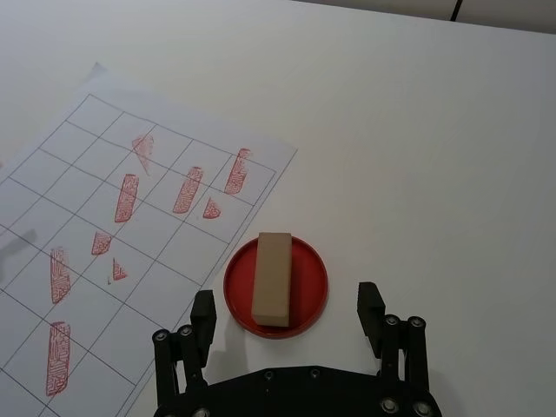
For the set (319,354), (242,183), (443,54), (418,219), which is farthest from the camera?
(443,54)

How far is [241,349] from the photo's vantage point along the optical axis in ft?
0.67

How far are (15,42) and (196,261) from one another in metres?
0.33

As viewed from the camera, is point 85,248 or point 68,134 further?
point 68,134

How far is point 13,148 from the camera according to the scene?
29.2 cm

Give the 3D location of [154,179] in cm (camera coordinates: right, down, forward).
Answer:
(-9.5, -2.3, 26.4)

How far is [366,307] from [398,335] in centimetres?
2.0

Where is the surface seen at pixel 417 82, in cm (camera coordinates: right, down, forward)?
(11.4, -10.2, 27.6)

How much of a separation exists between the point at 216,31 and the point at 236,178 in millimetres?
176

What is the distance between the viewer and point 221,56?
12.62 inches

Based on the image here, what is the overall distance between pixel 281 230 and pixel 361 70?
0.16m

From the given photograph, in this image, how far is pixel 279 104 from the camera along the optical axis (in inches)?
11.21

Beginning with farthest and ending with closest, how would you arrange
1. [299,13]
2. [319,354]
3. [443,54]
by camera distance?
[299,13], [443,54], [319,354]

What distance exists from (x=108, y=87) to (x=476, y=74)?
12.47 inches

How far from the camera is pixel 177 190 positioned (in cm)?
25.7

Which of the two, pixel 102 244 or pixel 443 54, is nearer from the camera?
pixel 102 244

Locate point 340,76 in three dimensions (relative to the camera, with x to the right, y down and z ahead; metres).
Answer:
(0.055, -0.112, 0.290)

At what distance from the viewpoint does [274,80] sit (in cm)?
29.8

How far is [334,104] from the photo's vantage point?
278mm

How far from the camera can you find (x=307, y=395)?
0.339 feet

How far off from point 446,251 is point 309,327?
0.327 feet

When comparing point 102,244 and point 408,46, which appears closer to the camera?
point 102,244

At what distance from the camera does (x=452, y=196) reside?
0.23m
